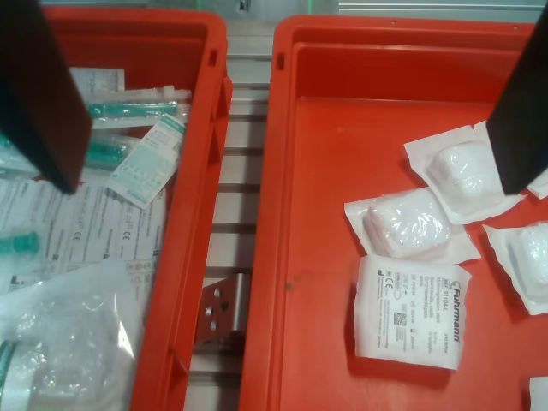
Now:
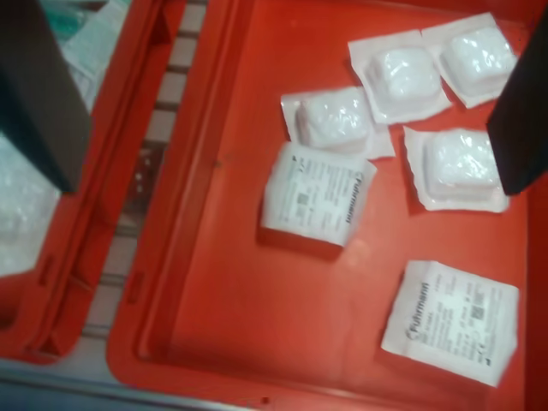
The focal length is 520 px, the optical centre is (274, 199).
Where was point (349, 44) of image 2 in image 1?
[405, 145]
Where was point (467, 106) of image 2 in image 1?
[540, 197]
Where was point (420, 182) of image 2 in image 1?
[517, 284]
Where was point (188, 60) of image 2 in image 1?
[239, 177]
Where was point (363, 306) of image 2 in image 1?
out of view
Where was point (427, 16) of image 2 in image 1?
[474, 111]
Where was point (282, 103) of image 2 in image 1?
[347, 211]
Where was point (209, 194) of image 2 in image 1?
[285, 322]
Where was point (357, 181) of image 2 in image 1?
[456, 291]
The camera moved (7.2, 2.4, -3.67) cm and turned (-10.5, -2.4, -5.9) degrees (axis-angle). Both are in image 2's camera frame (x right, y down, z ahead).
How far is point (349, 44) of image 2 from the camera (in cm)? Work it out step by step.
In image 1: (405, 145)
Lens distortion: small
With the camera's turn undone = (405, 145) rotated by (10.5, 2.4, 5.9) degrees = (444, 60)
Disparity in x = 444 − 349 = 95 px
Pixels from centre = 444 − 274 = 170 px
Depth = (focal length × move right − pixels from centre × move ahead) ÷ disparity = (520 × 7.2 − 170 × (-3.67)) ÷ 95 = (3744 − (-623.9)) ÷ 95 = 4367.9 ÷ 95 = 46.0 cm
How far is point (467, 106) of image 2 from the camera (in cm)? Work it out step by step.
In image 1: (540, 197)
Lens distortion: small
With the camera's turn undone = (540, 197) rotated by (10.5, 2.4, 5.9) degrees = (576, 129)
Disparity in x = 576 − 467 = 109 px
Pixels from centre = 576 − 274 = 302 px
Depth = (focal length × move right − pixels from centre × move ahead) ÷ disparity = (520 × 7.2 − 302 × (-3.67)) ÷ 109 = (3744 − (-1108.34)) ÷ 109 = 4852.34 ÷ 109 = 44.5 cm
